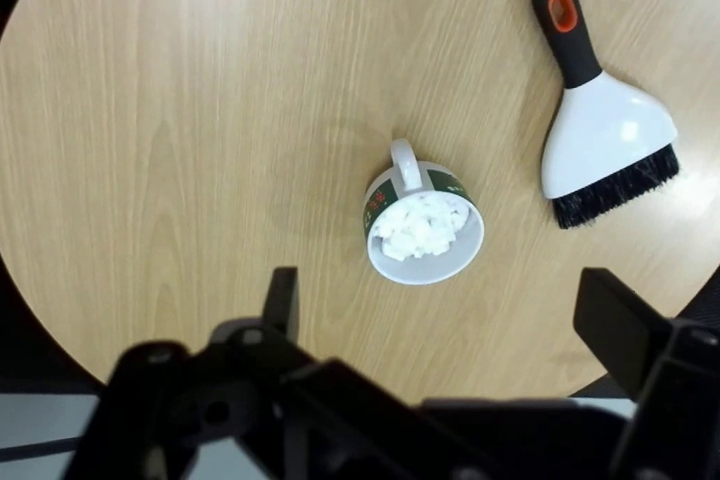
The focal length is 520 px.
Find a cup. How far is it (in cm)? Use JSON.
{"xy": [411, 178], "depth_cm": 49.1}
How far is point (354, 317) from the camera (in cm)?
70.9
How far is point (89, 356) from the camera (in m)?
0.715
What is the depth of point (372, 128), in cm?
54.2
